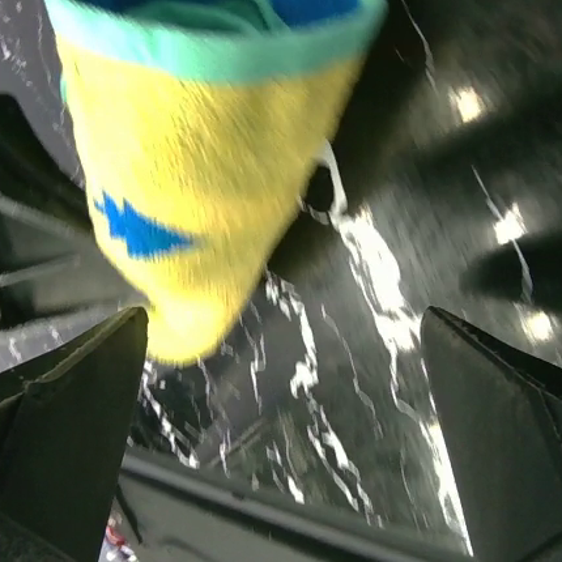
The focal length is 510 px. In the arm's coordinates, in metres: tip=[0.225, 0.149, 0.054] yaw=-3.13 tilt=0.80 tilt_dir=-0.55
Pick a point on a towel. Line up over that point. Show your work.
Towel: at (209, 77)
Going straight down, the gripper lands at: (366, 265)
Offset right in the image ≈ -0.017 m
Offset up in the image ≈ 0.066 m
Image right, in the arm's axes = (cos(yaw), sin(yaw)) = (cos(-3.13), sin(-3.13)) = (-1.000, -0.012)
Image up, in the arm's axes = (-sin(yaw), cos(yaw)) = (0.012, -1.000)
Move = offset right * image right + offset up * image up = -0.017 * (-1.000, -0.012) + 0.066 * (0.012, -1.000) = (0.018, -0.066) m
Goal = tip + move = (0.225, 0.149) + (0.018, -0.066) = (0.243, 0.083) m
Distance to move = sqrt(0.018^2 + (-0.066)^2) = 0.068 m
Lined up to begin with (within 0.02 m)? 0.068 >= 0.02, so no
